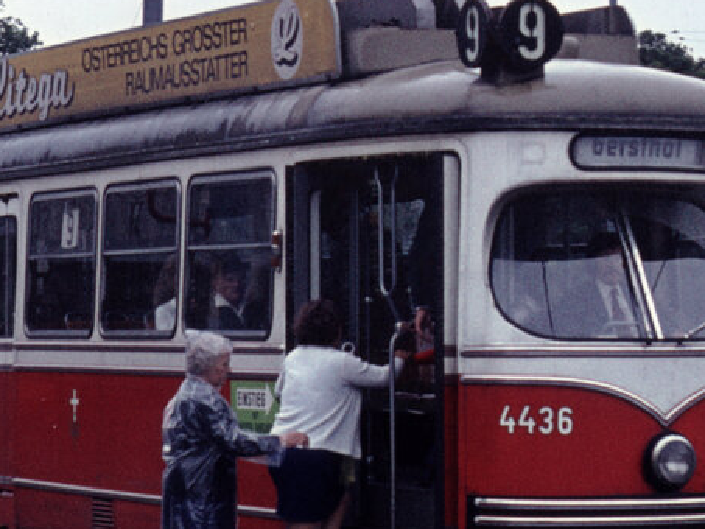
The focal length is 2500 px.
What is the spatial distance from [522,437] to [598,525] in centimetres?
54

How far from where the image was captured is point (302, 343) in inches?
483

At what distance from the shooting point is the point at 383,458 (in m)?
12.5

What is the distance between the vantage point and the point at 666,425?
12.0 m

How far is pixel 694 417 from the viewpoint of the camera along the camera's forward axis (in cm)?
1210

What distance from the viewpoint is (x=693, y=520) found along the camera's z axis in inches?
470

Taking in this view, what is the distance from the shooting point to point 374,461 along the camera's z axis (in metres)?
12.6

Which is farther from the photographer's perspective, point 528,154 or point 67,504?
point 67,504

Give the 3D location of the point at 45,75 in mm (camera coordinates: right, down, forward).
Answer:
(-2075, -1278, 16827)

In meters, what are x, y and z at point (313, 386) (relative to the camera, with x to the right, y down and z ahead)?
(-0.19, 0.60, 12.24)

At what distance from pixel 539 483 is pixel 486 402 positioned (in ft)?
1.47

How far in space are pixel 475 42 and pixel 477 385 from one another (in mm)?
1769

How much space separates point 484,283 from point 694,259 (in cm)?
118

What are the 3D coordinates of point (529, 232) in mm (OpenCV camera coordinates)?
(858, -155, 12105)

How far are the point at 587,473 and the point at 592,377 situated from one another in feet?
1.49

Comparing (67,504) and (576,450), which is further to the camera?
(67,504)

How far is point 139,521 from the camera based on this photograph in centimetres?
1472

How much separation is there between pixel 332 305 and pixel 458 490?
1.12 metres

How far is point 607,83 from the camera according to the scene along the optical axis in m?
12.3

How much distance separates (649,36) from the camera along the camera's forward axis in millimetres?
66107

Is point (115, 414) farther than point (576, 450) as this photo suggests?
Yes
